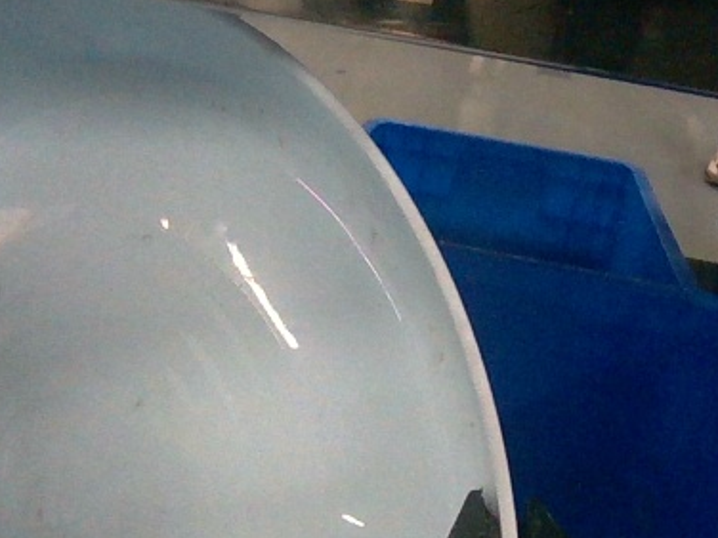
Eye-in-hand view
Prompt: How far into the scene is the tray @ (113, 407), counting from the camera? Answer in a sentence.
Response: It's roughly 13.7cm from the lens.

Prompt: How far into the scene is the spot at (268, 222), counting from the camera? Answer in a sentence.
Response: It's roughly 12.3cm from the lens.

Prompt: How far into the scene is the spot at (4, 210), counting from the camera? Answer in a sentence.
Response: It's roughly 15.0cm from the lens.

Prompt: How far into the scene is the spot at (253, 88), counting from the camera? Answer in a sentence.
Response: It's roughly 11.6cm from the lens.

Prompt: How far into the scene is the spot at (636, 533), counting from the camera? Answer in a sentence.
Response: It's roughly 49.4cm from the lens.

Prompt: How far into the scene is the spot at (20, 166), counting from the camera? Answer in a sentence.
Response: It's roughly 14.8cm from the lens.

